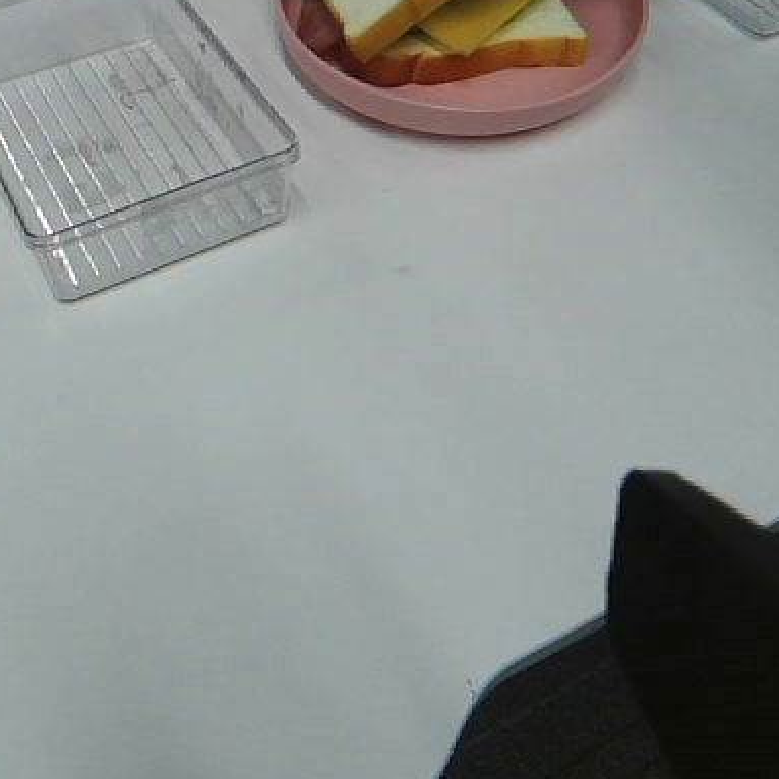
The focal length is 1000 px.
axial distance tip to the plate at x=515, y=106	409 mm.
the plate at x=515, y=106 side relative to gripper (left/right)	Right.
